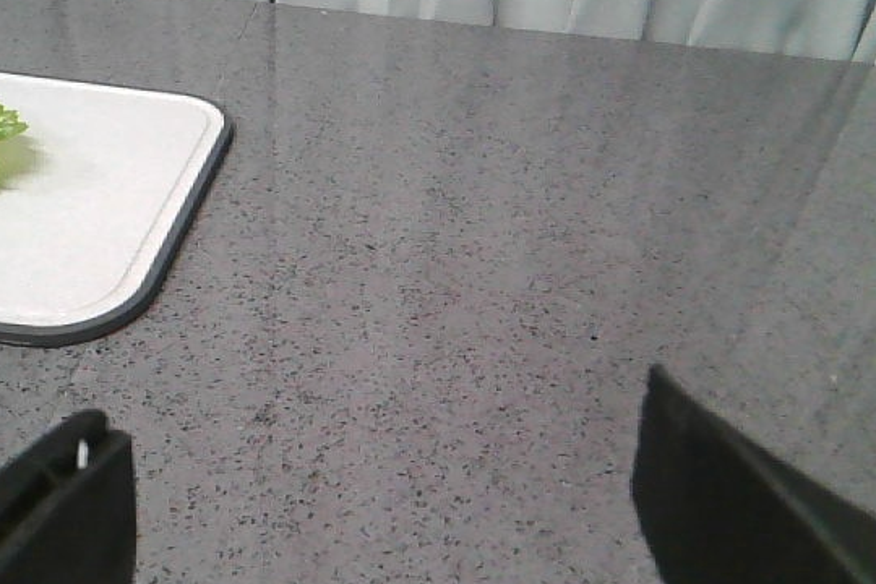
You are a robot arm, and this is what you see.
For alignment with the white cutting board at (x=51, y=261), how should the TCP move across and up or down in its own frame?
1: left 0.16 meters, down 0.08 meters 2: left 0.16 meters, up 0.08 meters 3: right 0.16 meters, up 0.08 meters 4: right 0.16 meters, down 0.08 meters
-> 1: left 0.16 meters, down 0.08 meters
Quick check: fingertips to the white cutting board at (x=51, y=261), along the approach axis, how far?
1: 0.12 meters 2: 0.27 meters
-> 2: 0.27 meters
